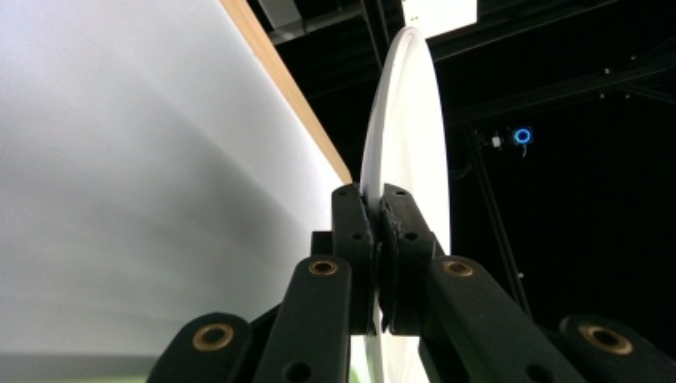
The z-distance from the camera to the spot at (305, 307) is 6 cm.
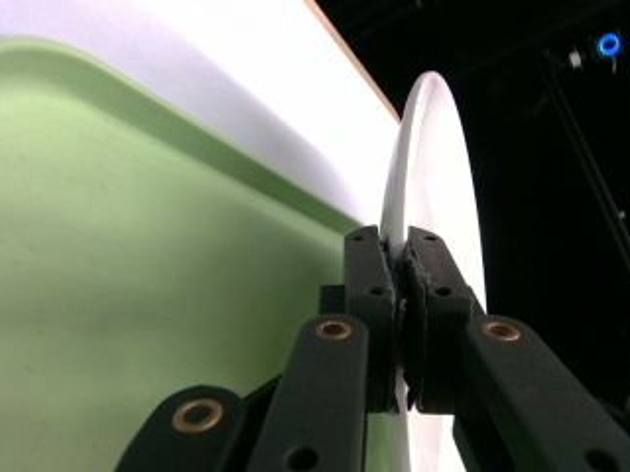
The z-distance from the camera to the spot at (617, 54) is 129 cm.
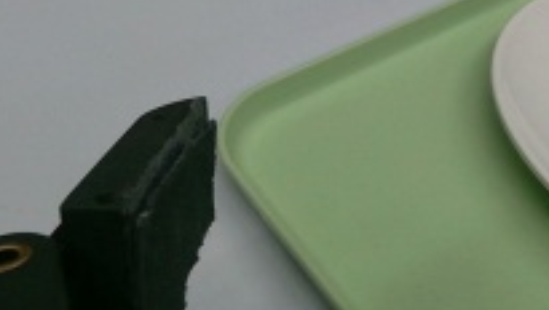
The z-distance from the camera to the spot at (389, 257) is 20 cm.
